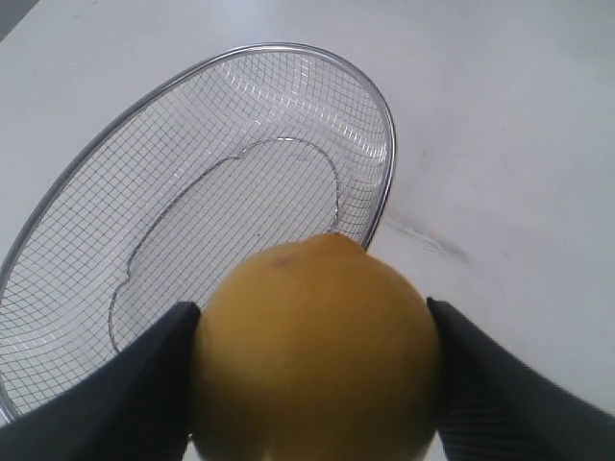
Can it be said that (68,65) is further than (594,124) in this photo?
Yes

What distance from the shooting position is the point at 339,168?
36.7 cm

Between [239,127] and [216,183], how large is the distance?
0.052 meters

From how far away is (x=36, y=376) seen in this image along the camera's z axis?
29.9 cm

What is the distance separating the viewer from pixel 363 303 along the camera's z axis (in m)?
0.090

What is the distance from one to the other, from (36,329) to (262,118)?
226 millimetres

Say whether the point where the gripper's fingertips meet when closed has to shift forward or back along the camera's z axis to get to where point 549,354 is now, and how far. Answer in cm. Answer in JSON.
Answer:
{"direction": "forward", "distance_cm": 16.6}

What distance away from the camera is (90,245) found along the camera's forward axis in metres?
0.362

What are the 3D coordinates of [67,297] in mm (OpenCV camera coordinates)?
(-172, 64, 346)

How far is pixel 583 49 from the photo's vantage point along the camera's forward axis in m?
0.379

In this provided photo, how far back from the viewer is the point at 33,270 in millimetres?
331

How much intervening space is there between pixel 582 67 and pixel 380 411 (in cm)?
38.0

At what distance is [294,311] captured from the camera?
88 mm

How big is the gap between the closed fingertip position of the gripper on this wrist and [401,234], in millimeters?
232

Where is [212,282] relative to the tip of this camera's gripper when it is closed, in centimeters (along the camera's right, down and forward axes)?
(-7.1, 2.3, 23.2)

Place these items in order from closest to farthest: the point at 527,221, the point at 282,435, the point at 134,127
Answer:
the point at 282,435 → the point at 527,221 → the point at 134,127

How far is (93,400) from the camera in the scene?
7.5 centimetres

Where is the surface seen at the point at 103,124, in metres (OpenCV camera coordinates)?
(-0.186, -0.078, 0.438)

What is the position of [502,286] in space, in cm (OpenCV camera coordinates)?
(12.8, 5.0, 31.0)

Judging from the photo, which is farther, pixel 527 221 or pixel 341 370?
pixel 527 221

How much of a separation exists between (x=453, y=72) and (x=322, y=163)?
0.134 m

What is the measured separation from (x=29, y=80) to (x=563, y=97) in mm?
491

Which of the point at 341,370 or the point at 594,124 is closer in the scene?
the point at 341,370

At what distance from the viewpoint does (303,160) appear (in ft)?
1.248

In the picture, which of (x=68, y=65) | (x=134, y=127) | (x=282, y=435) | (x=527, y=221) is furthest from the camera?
(x=68, y=65)

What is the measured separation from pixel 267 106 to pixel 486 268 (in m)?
0.211

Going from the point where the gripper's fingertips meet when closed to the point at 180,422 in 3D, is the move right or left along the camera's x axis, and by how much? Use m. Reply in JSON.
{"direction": "left", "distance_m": 0.028}
